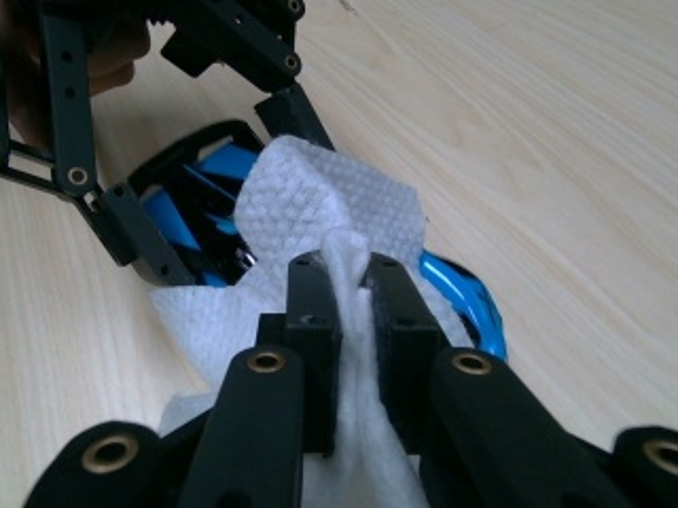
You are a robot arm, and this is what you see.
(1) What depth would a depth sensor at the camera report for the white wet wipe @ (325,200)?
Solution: 4.6 inches
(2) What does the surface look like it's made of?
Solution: Wood
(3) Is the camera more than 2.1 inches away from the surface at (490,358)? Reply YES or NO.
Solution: YES
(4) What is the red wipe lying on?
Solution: The wipe is white, not red, and it's lying over a blue-and-black object.
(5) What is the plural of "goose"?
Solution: The plural of "goose" is "geese".
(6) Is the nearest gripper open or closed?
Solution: Closed
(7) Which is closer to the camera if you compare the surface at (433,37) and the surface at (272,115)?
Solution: the surface at (272,115)
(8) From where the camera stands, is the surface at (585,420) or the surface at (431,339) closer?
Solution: the surface at (431,339)
